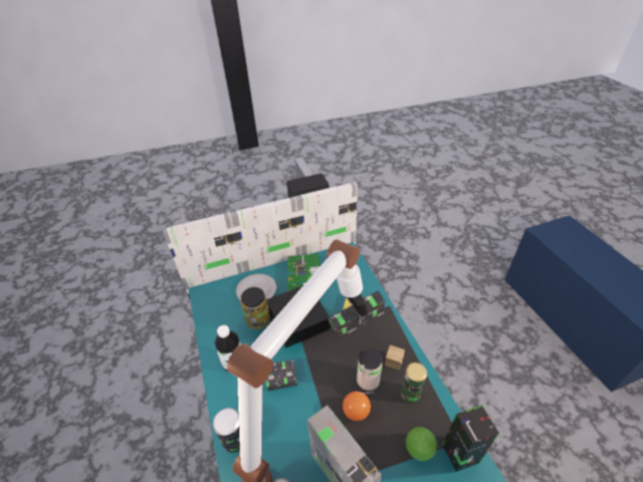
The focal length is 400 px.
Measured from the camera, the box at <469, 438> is 34.9 inches away.
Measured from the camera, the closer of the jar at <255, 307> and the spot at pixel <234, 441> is the spot at pixel <234, 441>.
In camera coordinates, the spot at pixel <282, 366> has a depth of 47.5 inches.
